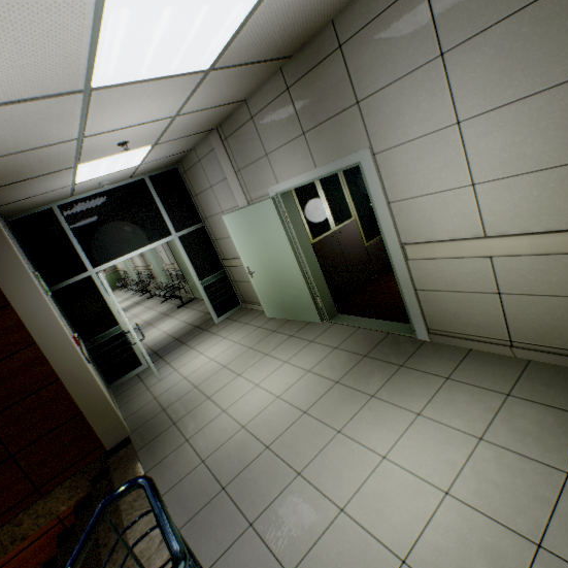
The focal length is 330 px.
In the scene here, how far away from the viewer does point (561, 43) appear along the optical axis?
6.04 ft

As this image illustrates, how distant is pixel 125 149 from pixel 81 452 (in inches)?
144

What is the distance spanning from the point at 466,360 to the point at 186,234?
17.7 feet

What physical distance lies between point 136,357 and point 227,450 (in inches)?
143

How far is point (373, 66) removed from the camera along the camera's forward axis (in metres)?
2.70

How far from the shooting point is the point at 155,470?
3527 mm

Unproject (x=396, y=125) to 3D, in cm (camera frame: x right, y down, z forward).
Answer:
(97, -138, 280)

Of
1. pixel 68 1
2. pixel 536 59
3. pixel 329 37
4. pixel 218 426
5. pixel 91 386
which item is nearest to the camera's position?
pixel 68 1

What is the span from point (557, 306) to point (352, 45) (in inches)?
106

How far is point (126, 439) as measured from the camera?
14.1 feet

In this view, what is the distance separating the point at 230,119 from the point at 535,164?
3.71 metres

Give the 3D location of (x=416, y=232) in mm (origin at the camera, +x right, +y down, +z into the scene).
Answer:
(1287, -504, 3170)

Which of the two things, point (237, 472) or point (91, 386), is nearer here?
point (237, 472)

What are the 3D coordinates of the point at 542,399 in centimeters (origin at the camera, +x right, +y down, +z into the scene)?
(195, 87, 253)

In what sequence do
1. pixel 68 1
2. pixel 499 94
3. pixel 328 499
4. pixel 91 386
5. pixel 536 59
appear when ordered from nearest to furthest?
pixel 68 1, pixel 536 59, pixel 499 94, pixel 328 499, pixel 91 386

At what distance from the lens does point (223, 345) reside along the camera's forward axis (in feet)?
19.2

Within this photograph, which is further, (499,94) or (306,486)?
(306,486)

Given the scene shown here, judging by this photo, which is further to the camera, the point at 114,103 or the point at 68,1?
the point at 114,103

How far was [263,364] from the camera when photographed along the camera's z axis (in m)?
4.69

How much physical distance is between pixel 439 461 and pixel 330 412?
110cm

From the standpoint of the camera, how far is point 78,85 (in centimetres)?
215

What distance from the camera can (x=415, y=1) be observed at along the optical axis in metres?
2.26

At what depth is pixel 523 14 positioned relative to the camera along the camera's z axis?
1.90 meters
